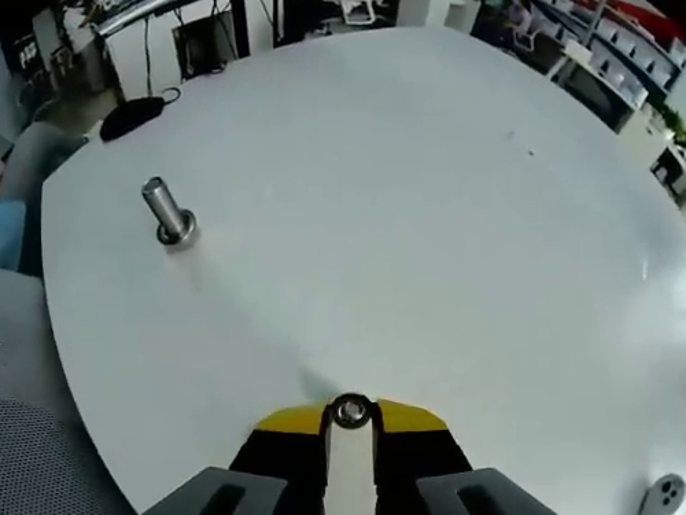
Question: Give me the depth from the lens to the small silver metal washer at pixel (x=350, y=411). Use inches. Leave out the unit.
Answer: 4.4

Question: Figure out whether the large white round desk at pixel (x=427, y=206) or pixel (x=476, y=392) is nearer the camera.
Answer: pixel (x=476, y=392)

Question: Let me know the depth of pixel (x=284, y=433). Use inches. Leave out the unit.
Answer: 2.9

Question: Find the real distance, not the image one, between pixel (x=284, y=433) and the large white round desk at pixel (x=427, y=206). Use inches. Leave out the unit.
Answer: 9.0

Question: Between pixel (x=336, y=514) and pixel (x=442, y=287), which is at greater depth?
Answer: pixel (x=442, y=287)

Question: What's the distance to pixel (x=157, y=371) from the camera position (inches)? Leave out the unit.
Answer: 6.5

